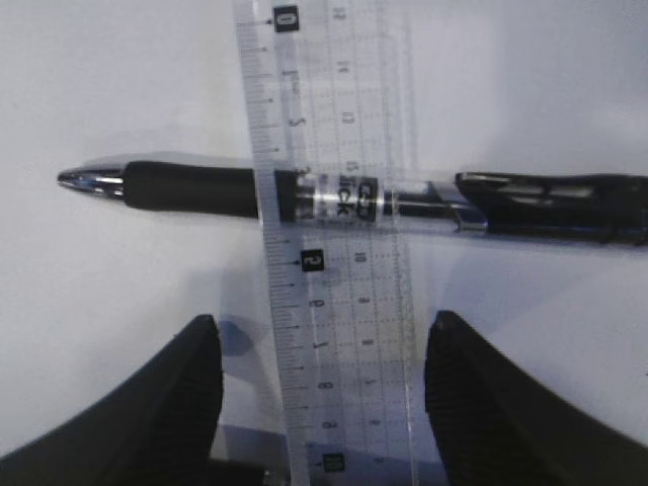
- Specify the displacement of the fingertips to the pen at (599, 208), resolved along the gripper's left-right, up-down and forward-back axes.
- 6.0 cm to the right, 3.2 cm up and 0.1 cm back to get there.
- Distance of the ruler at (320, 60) from the gripper fingertips?
- 6.2 cm.
